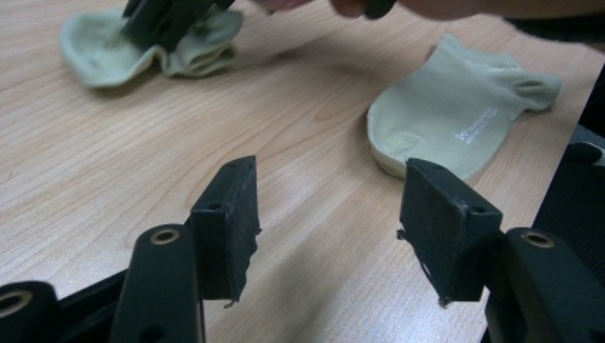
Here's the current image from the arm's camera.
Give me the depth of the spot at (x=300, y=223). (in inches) 5.5 in from the camera.
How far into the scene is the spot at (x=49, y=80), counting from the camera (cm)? The depth is 16.8 cm.
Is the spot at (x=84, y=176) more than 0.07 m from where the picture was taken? Yes.
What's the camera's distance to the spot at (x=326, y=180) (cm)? Close to 15.7 cm.
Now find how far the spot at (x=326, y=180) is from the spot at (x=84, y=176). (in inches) Straight line: 4.4 in.
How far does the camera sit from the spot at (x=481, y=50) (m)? Estimated at 0.273 m.
